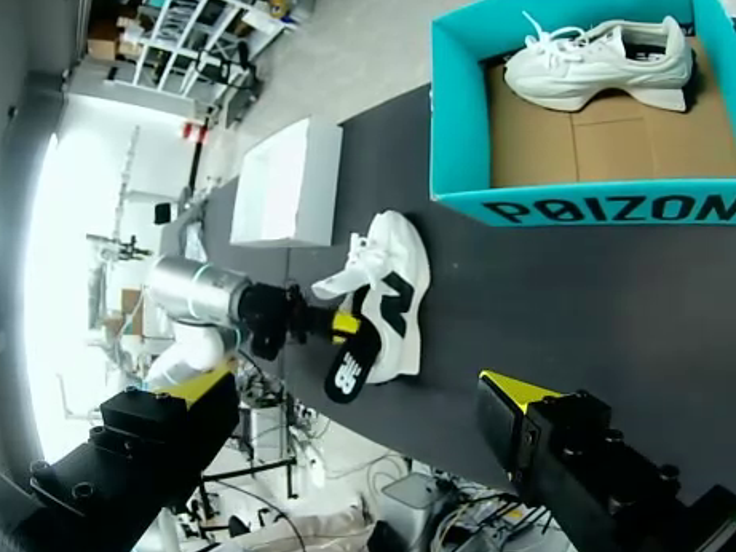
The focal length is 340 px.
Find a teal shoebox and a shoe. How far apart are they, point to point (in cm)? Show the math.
Teal shoebox: pixel (474, 165), depth ≈ 44.2 cm
Shoe: pixel (385, 273), depth ≈ 53.6 cm
Difference across the image ≈ 19.6 cm
Depth difference = 53.6 - 44.2 = 9.4 cm
Straight-line distance = √(difference across the image² + depth difference²) = √(19.6² + 9.4²) = 21.7 cm
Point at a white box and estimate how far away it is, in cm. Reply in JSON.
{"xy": [289, 173], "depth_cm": 92.9}
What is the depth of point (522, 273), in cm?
43.5
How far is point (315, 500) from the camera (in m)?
1.90
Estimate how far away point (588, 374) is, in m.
0.34
